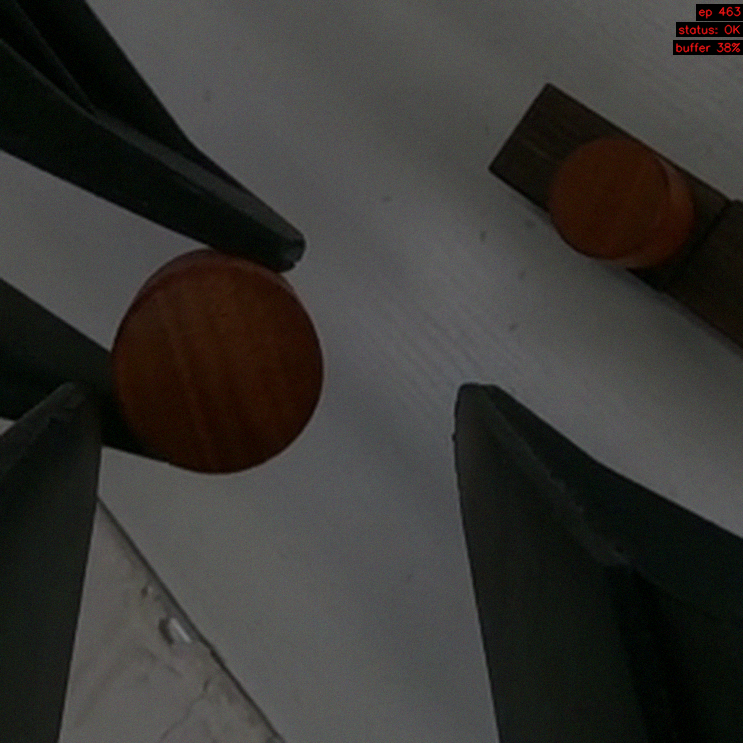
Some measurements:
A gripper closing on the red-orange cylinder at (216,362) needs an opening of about 2.9 centimetres.
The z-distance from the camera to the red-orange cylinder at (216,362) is 13.9 centimetres.
